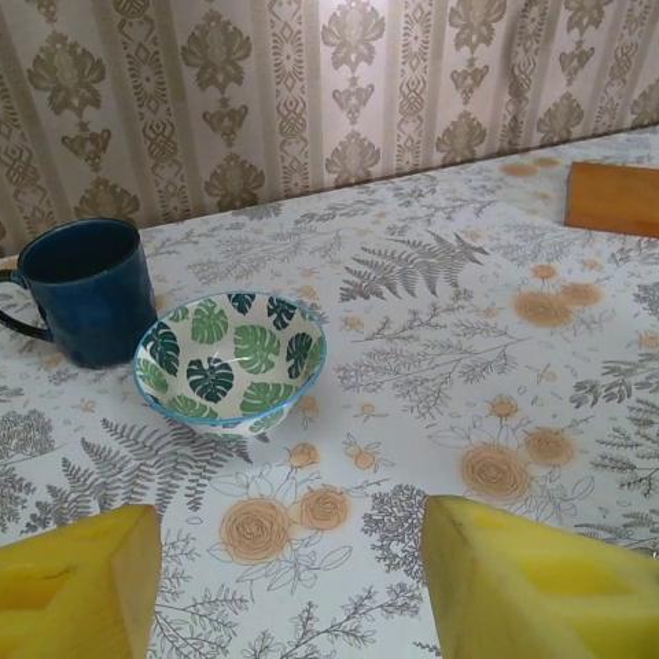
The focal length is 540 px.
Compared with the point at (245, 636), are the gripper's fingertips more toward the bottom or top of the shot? top
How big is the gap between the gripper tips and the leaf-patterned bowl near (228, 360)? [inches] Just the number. 11.9
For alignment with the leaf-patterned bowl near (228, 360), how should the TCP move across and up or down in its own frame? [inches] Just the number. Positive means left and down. [1.6, 4.7]
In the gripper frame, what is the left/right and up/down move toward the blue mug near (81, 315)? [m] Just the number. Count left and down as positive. [0.142, 0.082]
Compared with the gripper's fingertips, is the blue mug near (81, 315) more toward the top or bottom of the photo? top
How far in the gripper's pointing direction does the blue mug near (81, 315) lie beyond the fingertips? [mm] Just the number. 272
